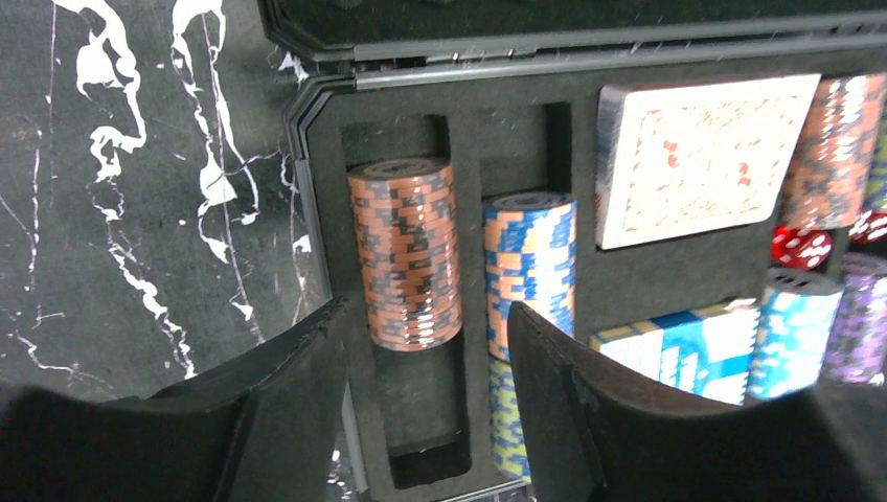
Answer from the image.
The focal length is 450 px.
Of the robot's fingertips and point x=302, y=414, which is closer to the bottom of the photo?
point x=302, y=414
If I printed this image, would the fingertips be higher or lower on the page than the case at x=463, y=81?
lower
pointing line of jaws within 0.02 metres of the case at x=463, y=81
no
